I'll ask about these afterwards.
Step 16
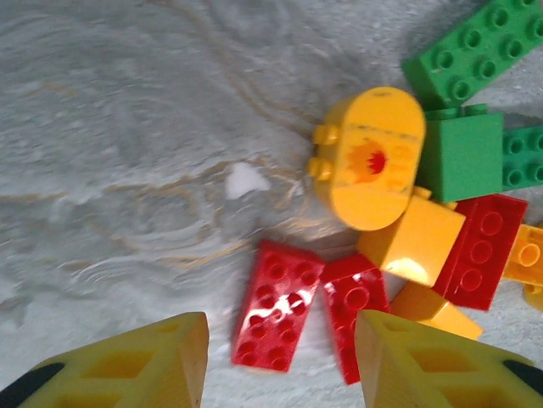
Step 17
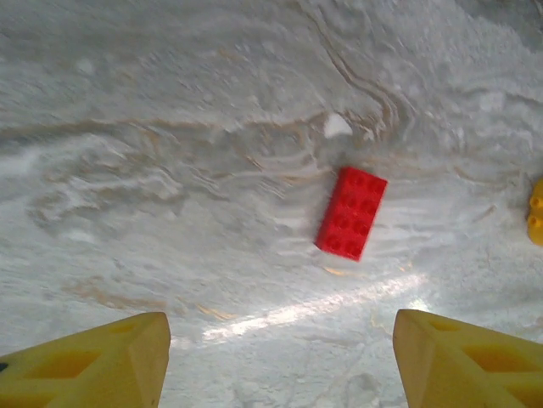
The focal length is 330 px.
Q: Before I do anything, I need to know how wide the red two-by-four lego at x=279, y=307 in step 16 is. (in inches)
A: 1.3 in.
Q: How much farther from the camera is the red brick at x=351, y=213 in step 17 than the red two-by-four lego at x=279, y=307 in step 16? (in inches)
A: 3.0 in.
